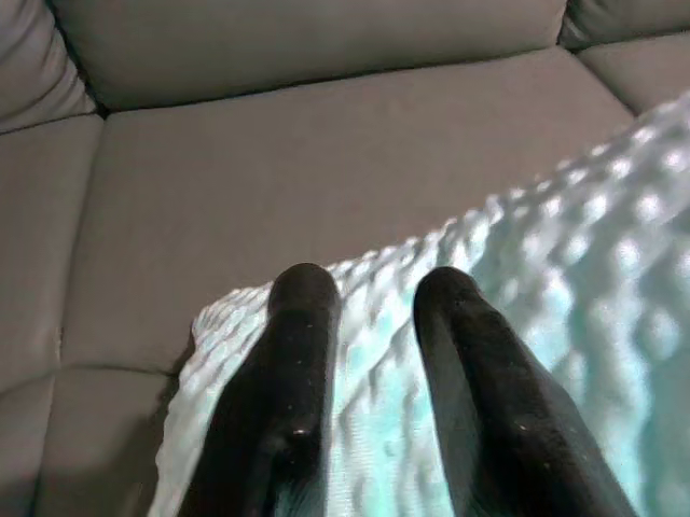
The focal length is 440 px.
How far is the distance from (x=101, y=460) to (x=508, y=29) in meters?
0.552

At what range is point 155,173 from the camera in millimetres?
423

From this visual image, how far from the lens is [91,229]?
39.4 centimetres

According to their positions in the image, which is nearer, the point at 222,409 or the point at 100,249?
the point at 222,409

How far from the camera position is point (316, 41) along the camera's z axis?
440mm

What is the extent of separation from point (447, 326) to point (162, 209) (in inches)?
14.76

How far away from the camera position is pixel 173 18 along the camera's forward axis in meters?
0.416

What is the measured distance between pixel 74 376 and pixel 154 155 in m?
0.225

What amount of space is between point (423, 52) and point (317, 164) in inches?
7.11

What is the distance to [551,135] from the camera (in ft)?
1.399

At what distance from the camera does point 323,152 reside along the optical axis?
41.8 cm

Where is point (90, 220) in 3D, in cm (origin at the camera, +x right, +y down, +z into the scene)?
(-24.2, -3.7, 40.1)

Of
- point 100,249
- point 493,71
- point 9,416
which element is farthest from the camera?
point 493,71

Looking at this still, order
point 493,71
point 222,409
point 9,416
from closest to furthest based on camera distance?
point 222,409 → point 9,416 → point 493,71

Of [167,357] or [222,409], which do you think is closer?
[222,409]

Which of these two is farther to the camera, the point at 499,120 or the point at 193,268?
the point at 499,120

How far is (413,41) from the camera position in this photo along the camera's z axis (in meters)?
0.456

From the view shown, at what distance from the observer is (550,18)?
1.621 feet

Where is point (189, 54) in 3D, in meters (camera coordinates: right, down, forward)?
(-0.162, -0.207, 0.433)

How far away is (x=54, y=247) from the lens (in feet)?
1.253

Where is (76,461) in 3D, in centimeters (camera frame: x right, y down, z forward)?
(-18.4, 13.5, 28.9)

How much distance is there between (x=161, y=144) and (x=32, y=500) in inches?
12.62

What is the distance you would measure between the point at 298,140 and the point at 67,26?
25.5 centimetres
